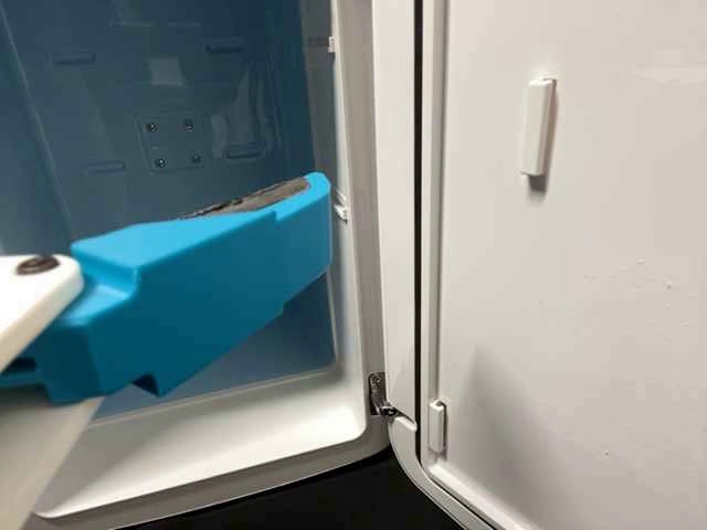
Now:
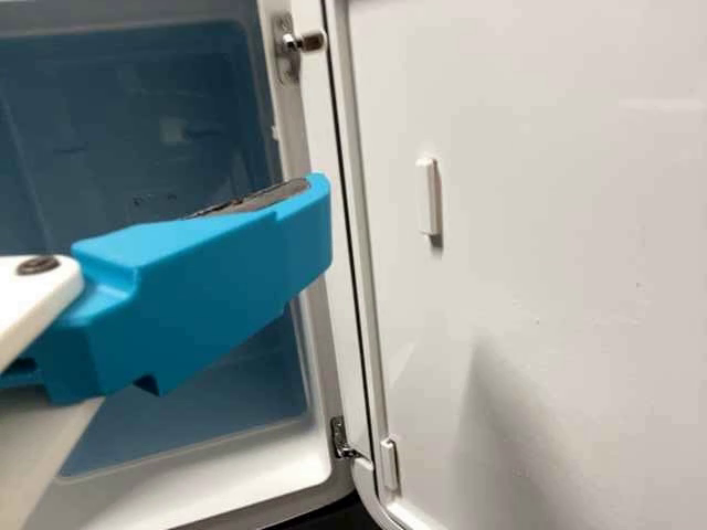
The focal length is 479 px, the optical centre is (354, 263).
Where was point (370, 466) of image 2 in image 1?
[413, 426]
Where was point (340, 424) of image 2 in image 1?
[380, 380]
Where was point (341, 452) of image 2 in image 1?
[380, 409]
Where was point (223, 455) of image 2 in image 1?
[247, 405]
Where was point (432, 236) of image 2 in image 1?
[533, 177]
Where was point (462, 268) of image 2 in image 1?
[571, 218]
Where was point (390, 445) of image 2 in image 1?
[440, 408]
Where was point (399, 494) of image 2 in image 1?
[443, 457]
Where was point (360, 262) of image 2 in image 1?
[429, 205]
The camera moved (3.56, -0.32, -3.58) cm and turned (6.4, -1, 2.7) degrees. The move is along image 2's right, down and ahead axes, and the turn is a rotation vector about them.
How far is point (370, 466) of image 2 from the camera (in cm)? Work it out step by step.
In image 1: (413, 426)
Lens distortion: small
Corrected for the turn = (413, 426) rotated by (-6.4, 1, -2.7) degrees = (434, 485)
Parallax in x = 434 - 370 = 64 px
Pixels from centre = 434 - 354 = 80 px
Depth = (focal length * move right - pixels from centre * move ahead) / parallax = (479 * 3.56 - 80 * (-3.58)) / 64 = (1705.24 - (-286.4)) / 64 = 1991.64 / 64 = 31.1 cm
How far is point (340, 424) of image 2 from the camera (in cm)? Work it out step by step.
In image 1: (380, 380)
Lens distortion: small
Corrected for the turn = (380, 380) rotated by (-6.4, 1, -2.7) degrees = (396, 437)
Parallax in x = 396 - 340 = 56 px
Pixels from centre = 396 - 354 = 42 px
Depth = (focal length * move right - pixels from centre * move ahead) / parallax = (479 * 3.56 - 42 * (-3.58)) / 56 = (1705.24 - (-150.36)) / 56 = 1855.6 / 56 = 33.1 cm
